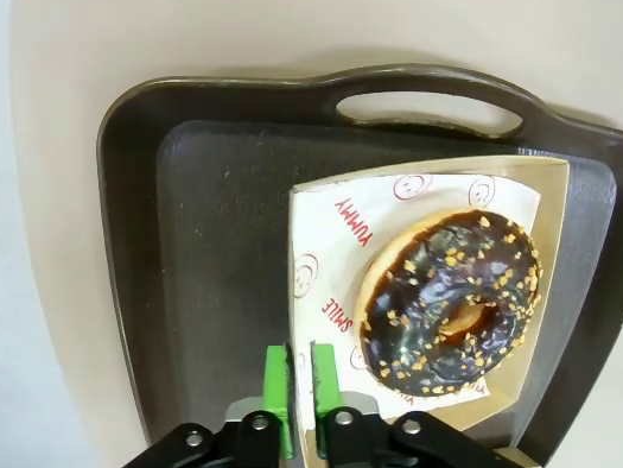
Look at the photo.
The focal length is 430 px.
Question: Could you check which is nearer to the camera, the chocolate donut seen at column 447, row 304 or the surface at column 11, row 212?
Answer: The chocolate donut seen at column 447, row 304.

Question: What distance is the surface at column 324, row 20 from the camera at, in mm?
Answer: ~174 mm.

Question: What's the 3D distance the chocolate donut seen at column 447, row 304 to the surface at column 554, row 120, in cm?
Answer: ~9.5 cm.

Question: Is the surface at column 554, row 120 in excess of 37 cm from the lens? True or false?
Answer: False.

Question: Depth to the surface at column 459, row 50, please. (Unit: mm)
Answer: ~178 mm.

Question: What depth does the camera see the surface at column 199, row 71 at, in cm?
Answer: ~18.1 cm.

